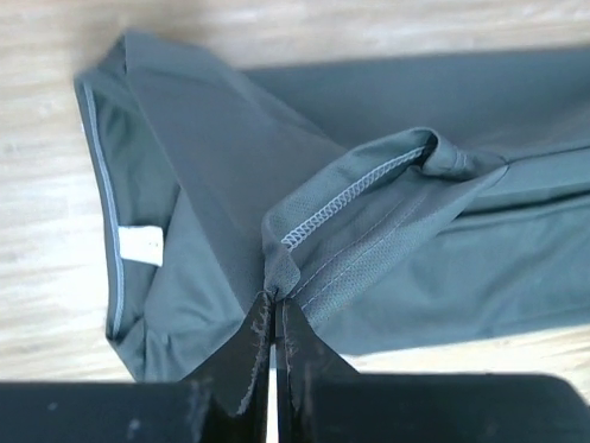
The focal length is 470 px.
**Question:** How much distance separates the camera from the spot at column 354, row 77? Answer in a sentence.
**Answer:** The distance between the camera and the spot at column 354, row 77 comes out to 0.302 m.

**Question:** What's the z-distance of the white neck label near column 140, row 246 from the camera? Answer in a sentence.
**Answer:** Seen from the camera, the white neck label near column 140, row 246 lies at a depth of 0.310 m.

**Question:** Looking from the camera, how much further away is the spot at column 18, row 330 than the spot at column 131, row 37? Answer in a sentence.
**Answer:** The depth gap between the spot at column 131, row 37 and the farther spot at column 18, row 330 is 0.053 m.

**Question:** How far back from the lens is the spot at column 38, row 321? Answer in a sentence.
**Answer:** Judging by eye, the spot at column 38, row 321 is 0.313 m from the camera.

